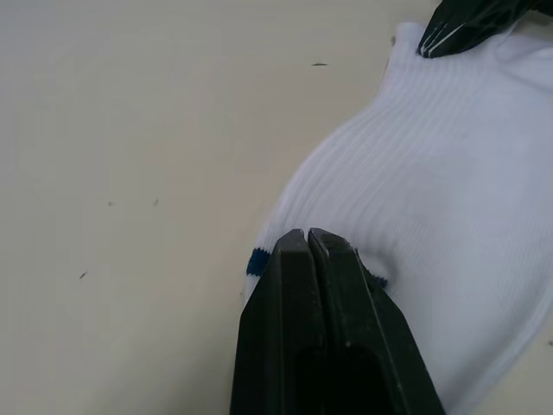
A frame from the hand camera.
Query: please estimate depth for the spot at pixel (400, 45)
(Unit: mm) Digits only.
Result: 178
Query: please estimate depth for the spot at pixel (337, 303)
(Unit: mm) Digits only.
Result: 61
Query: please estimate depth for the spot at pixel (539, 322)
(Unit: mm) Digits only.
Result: 85
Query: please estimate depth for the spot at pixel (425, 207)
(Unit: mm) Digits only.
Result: 106
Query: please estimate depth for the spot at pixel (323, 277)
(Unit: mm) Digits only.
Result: 68
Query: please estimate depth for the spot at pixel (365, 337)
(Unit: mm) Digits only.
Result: 56
